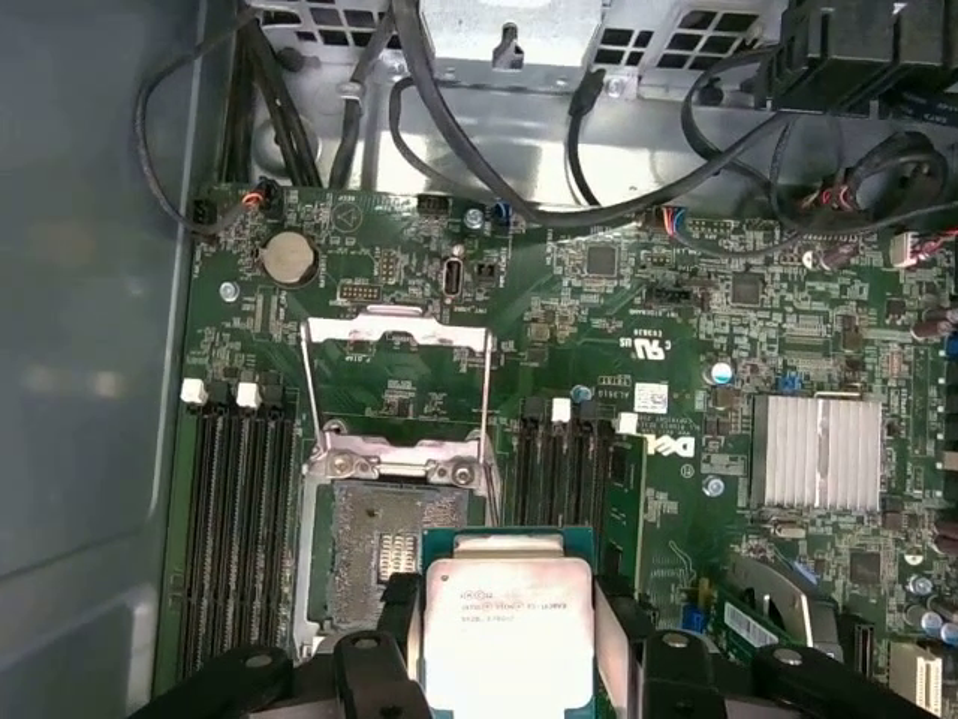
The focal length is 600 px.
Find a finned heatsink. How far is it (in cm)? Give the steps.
Pixel: (816, 450)
Opposite edges: (753, 450), (882, 455)
Apparent span = √((882 - 753)² + (455 - 450)²) = 129 px
Physical span ≈ 4.7 cm
Depth = focal length × physical span / apparent span = 600 × 4.7 / 129 = 21.9 cm
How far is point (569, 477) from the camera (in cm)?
22.6
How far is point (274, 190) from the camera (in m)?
0.223
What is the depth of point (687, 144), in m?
0.252
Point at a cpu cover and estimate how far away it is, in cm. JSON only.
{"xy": [398, 328], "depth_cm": 23.0}
